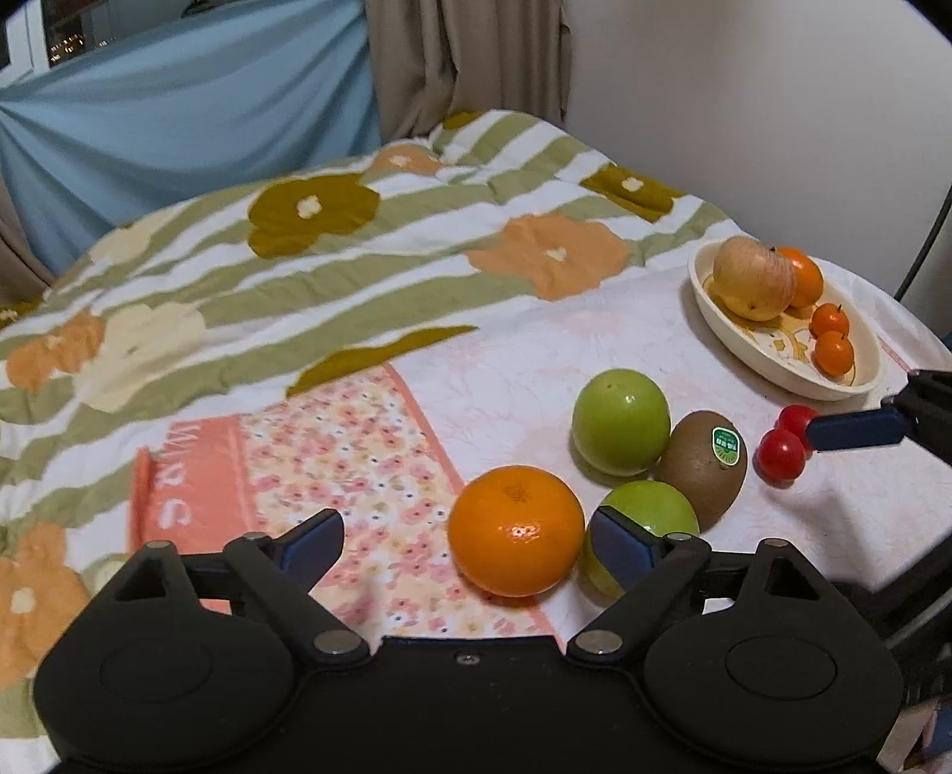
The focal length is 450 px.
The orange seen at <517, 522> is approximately 5.6cm in width.
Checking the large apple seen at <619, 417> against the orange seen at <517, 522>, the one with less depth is the orange.
